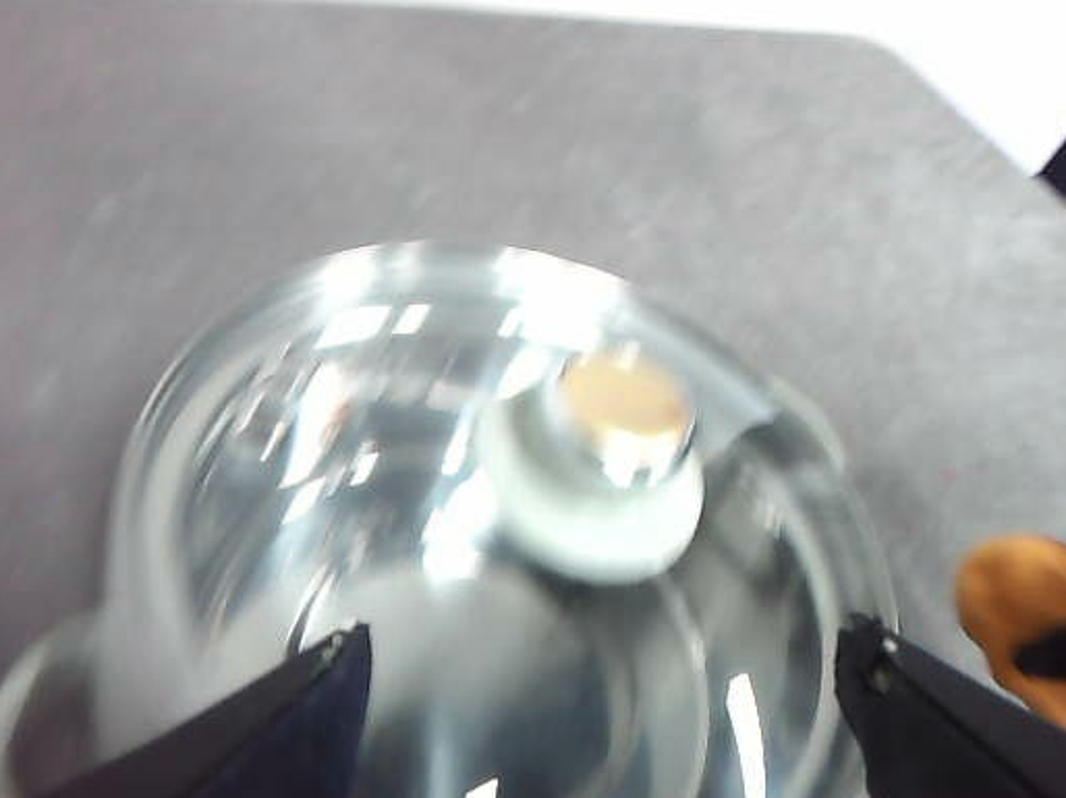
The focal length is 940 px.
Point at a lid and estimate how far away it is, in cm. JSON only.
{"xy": [606, 763], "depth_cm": 37.0}
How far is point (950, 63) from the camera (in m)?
1.19
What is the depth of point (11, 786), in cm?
22.2
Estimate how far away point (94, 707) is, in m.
0.24
